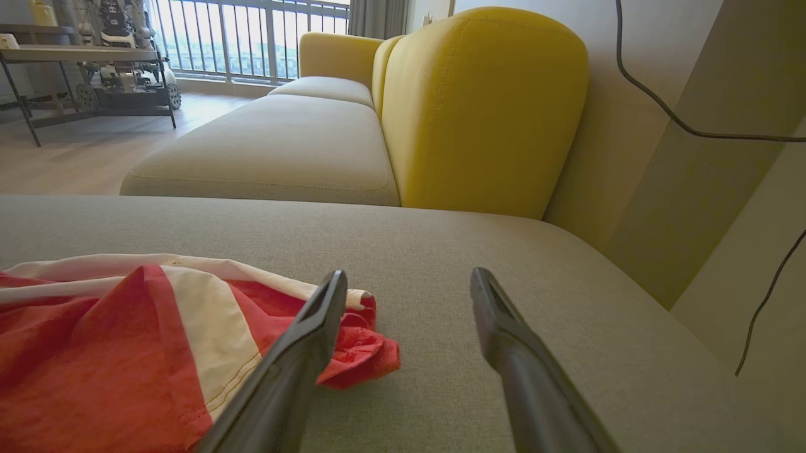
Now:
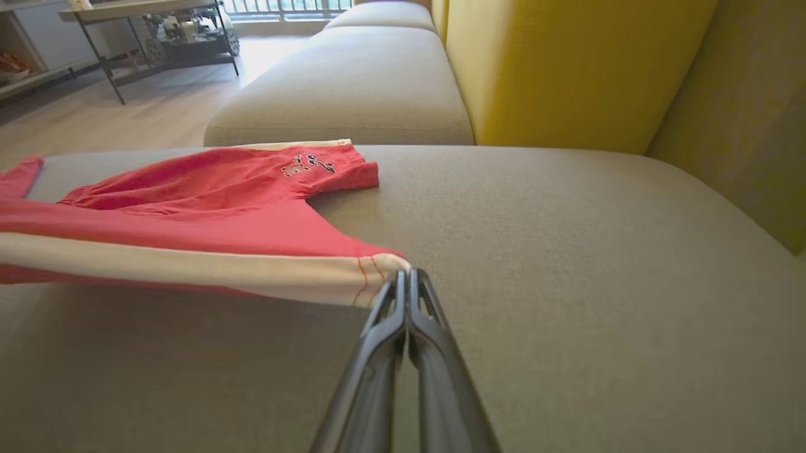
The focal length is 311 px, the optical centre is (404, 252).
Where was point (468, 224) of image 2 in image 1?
[375, 275]
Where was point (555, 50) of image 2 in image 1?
[461, 130]
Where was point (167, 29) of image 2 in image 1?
[103, 77]
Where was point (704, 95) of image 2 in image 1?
[581, 172]
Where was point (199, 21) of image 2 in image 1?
[140, 74]
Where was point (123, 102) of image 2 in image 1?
[39, 144]
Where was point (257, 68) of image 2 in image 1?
[195, 123]
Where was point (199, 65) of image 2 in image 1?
[134, 115]
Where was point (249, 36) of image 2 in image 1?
[192, 92]
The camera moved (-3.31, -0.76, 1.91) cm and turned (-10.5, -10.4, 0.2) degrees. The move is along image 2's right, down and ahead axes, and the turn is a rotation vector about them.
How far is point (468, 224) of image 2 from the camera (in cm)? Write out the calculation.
In image 1: (375, 275)
Lens distortion: small
Corrected for the turn = (375, 275) rotated by (10.5, 10.4, -0.2) degrees = (432, 218)
Parallax in x = 432 − 468 = -36 px
Pixels from centre = 432 − 404 = 28 px
Depth = (focal length × move right − pixels from centre × move ahead) / parallax = (311 × (-3.31) − 28 × 1.91) / (-36) = (-1029.41 − 53.48) / (-36) = -1082.89 / (-36) = 30.1 cm
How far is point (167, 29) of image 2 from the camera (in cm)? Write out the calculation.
In image 1: (103, 77)
Lens distortion: too large to triangulate
Estimated depth ≈ 241.1 cm
